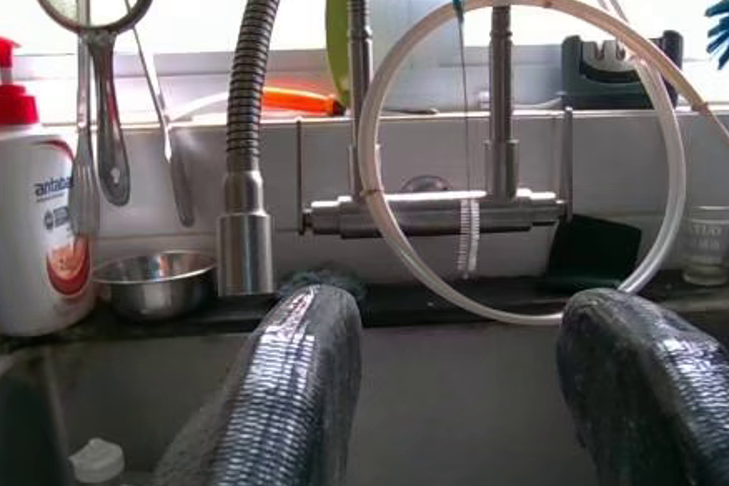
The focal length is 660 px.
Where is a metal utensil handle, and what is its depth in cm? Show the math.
Location: (115, 177)
Opposite edges: (103, 35), (116, 203)
Span in the image = √((116 - 103)² + (203 - 35)²) = 169 px
True span ≈ 11.9 cm
Depth = focal length × true span / span in the image = 660 × 11.9 / 169 = 46.5 cm
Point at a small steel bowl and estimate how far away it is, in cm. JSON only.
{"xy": [163, 285], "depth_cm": 45.7}
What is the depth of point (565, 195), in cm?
48.2
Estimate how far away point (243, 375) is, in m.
0.070
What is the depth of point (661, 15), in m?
0.551
